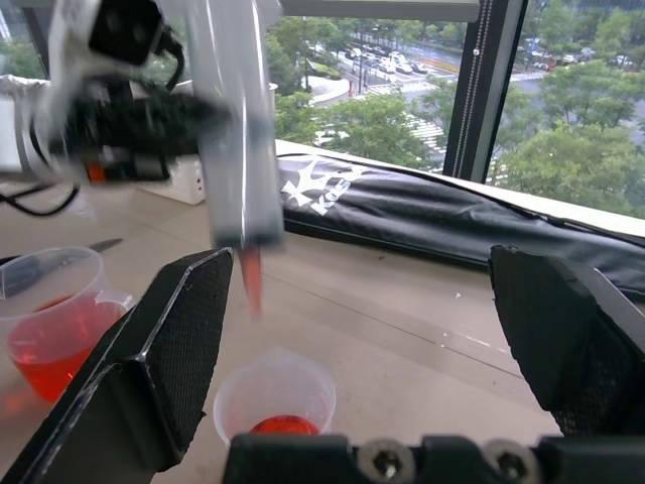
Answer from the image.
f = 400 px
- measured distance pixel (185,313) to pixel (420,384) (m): 0.272
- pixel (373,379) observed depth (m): 0.311
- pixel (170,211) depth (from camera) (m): 0.527
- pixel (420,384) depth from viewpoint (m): 0.305
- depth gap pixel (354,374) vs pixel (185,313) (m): 0.242
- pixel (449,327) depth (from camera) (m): 0.350
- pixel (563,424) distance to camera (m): 0.072
